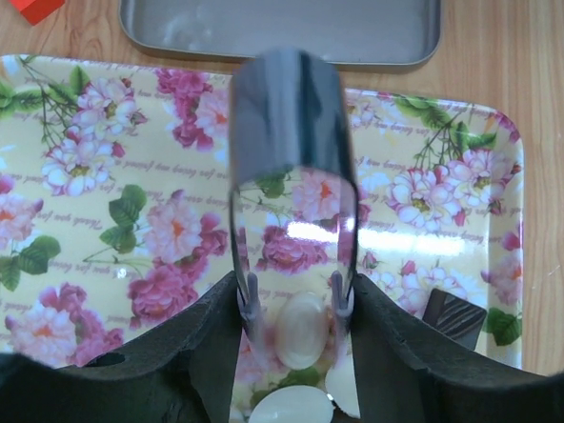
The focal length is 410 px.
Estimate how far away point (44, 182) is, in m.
0.22
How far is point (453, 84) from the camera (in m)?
0.24
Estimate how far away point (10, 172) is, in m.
0.22
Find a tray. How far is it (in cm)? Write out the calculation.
Position in the image: (375, 35)
Opposite edges: (127, 35), (439, 35)
Span in pixels = 439 - 127 = 312 px
Physical span: about 18.3 cm
Depth = focal length * physical span / span in pixels = 410 * 18.3 / 312 = 24.0 cm
